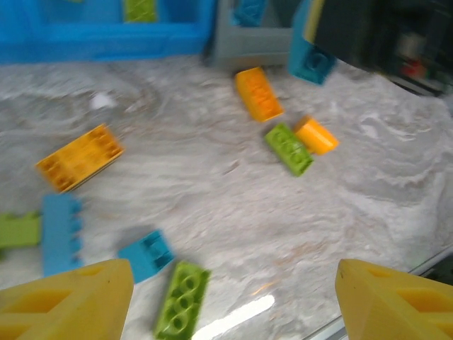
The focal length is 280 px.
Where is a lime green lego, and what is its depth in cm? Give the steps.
Position in the image: (280, 138)
Endpoints: (273, 128), (306, 169)
Size in pixels = √((306 − 273)² + (169 − 128)²) = 53 px
Physical size ≈ 6.3 cm
Depth = focal length × physical size / size in pixels = 280 × 6.3 / 53 = 33.3 cm
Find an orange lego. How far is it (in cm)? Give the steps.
Position in the image: (87, 155)
Endpoints: (70, 143), (92, 176)
Size in pixels = √((92 − 70)² + (176 − 143)²) = 40 px
Physical size ≈ 3.3 cm
Depth = focal length × physical size / size in pixels = 280 × 3.3 / 40 = 23.1 cm
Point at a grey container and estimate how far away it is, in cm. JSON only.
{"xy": [236, 47], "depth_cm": 28.8}
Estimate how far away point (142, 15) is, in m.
0.286
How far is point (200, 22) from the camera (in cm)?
26.4
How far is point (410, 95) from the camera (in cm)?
47.8
